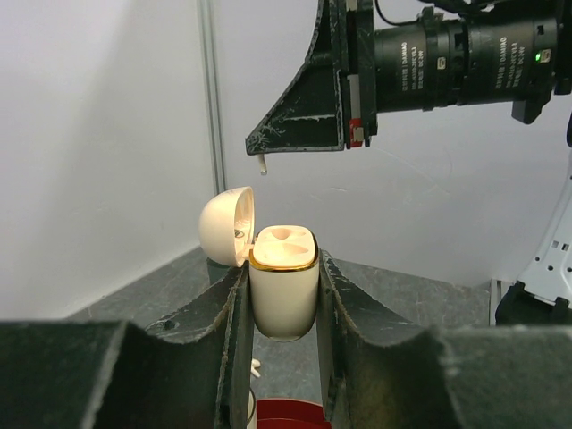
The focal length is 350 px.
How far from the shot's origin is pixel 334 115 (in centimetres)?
24.6

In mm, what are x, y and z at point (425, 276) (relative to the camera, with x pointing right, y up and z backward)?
(317, -143, -822)

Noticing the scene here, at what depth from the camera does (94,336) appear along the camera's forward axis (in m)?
0.033

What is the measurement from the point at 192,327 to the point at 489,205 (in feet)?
2.536

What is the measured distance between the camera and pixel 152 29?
30.17 inches

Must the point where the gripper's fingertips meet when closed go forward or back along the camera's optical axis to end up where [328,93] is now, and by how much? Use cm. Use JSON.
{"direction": "forward", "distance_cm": 9.7}

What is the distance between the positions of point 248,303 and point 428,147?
72.0cm

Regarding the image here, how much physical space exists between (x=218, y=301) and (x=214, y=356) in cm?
3.7

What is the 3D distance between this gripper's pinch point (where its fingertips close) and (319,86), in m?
0.149

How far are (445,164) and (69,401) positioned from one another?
0.792 meters

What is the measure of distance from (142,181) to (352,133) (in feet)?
2.253

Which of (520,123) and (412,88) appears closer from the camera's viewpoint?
(412,88)

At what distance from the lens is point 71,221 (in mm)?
680

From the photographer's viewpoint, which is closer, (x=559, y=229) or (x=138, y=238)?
(x=559, y=229)

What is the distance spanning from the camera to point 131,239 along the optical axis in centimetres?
80.6

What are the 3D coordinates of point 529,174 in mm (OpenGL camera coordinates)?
(459, 79, -668)

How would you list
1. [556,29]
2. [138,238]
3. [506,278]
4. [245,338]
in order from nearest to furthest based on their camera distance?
[245,338] → [556,29] → [506,278] → [138,238]

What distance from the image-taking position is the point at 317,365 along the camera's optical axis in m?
0.535

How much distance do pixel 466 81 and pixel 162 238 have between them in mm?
808

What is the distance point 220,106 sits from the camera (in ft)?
3.142

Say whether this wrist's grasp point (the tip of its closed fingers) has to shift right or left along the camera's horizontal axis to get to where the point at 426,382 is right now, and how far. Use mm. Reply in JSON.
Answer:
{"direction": "right", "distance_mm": 16}

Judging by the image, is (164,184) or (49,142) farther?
(164,184)

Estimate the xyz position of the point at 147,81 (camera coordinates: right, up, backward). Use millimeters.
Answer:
(-321, 301, -779)

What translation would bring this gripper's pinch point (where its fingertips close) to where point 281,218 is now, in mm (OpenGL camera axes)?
(-27, 12, -820)

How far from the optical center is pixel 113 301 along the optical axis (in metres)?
0.709

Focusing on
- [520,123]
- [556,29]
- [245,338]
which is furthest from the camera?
[520,123]

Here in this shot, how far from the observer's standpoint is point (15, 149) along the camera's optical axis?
0.580m
